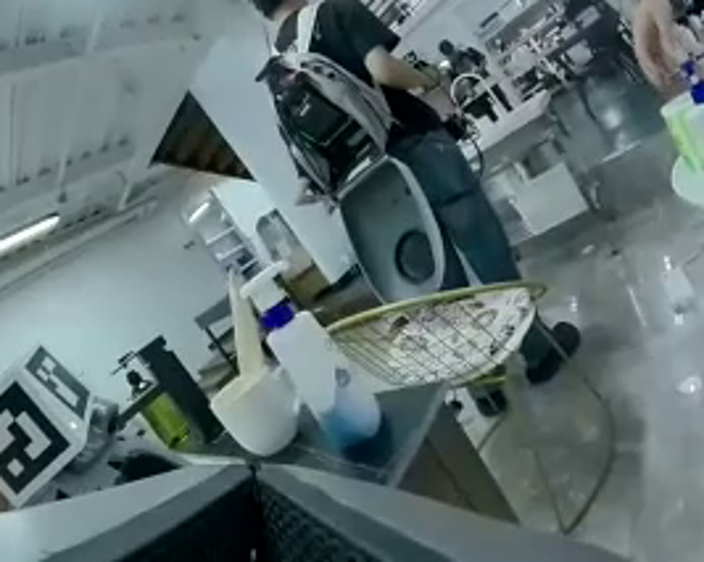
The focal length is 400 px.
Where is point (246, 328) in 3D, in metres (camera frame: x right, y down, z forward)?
(-0.117, 0.054, 0.433)

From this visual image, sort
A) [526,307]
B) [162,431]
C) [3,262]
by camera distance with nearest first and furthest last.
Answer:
[162,431] < [526,307] < [3,262]

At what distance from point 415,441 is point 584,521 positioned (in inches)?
36.33

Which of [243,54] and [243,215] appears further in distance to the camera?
[243,215]

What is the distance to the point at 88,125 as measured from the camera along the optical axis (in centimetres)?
295.8

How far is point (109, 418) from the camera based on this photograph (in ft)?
0.82

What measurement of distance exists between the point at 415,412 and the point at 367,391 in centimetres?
4.5

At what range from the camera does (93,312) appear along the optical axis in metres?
4.08

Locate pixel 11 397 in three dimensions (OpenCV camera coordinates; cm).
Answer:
(-19.4, 7.1, 17.4)

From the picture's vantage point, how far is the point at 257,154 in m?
3.24

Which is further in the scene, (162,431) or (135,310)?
(135,310)

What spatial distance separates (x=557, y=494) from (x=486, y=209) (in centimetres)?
86.0

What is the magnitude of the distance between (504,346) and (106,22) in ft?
9.79

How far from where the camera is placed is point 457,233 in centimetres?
126.9

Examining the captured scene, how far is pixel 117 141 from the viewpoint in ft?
11.82

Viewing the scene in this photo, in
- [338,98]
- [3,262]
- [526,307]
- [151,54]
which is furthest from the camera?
[3,262]

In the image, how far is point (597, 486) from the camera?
37.55 inches

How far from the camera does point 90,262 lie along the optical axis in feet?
13.78

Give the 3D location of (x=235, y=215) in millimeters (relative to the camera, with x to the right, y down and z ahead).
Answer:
(-1478, -862, 4941)

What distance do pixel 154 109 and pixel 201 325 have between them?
7.353 ft

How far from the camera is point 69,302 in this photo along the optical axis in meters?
3.93

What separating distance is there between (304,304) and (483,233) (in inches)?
98.76

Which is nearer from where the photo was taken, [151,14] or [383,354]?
[383,354]
